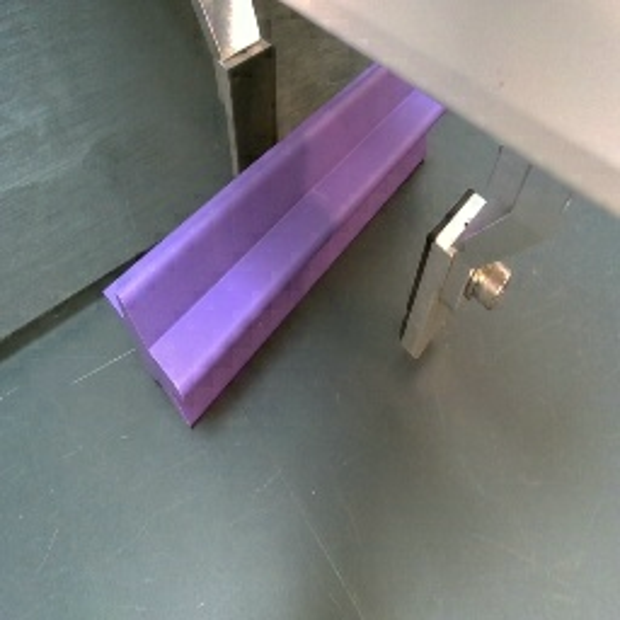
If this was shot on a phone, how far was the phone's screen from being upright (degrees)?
51
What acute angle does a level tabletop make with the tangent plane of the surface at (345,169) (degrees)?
4
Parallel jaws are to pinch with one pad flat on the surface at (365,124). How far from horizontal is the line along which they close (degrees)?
16
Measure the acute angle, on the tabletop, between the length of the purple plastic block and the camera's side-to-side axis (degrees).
45
